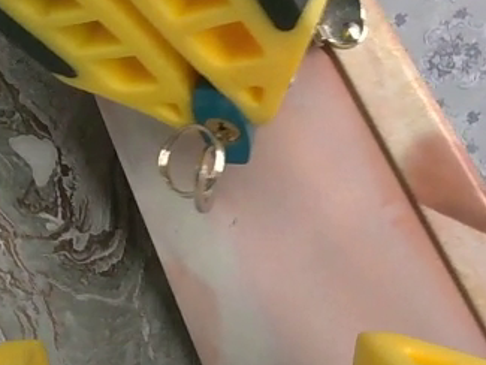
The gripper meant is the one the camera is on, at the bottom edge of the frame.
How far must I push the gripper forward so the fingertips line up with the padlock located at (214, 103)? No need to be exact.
Estimated 4 cm.

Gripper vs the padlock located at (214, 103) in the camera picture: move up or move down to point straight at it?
Up, in the camera frame.

